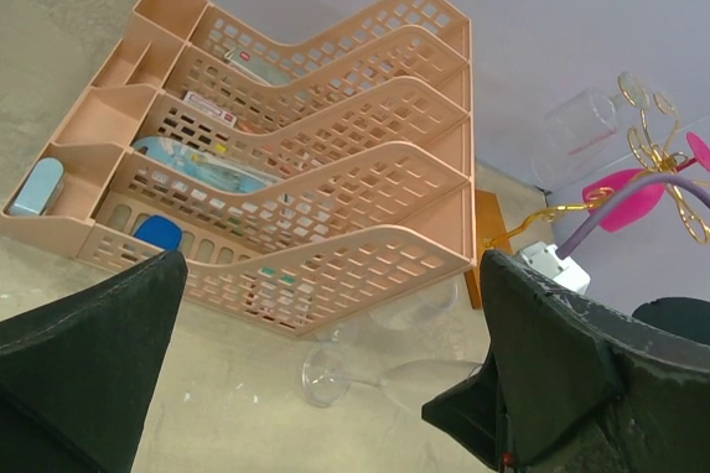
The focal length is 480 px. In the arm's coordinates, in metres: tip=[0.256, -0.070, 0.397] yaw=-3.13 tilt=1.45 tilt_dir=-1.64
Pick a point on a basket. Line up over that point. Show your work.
Basket: pixel (342, 113)
Going straight down, the gripper lands at: (91, 416)
Gap right in the picture ≈ 0.124 m
Gap up in the picture ≈ 0.263 m
Picture right, in the arm's axes = (cos(yaw), sin(yaw)) = (cos(-3.13), sin(-3.13)) = (-1.000, -0.012)
Picture up, in the arm's axes = (-sin(yaw), cos(yaw)) = (0.012, -1.000)
Move = gap right × picture right + gap up × picture up = 0.124 × (-1.000, -0.012) + 0.263 × (0.012, -1.000) = (-0.121, -0.264) m
Goal = tip + move = (0.256, -0.070) + (-0.121, -0.264) = (0.135, -0.334) m
Distance to move = √((-0.121)² + (-0.264)²) = 0.290 m
Lined up already (within 0.02 m)? 0.290 ≥ 0.02, so no
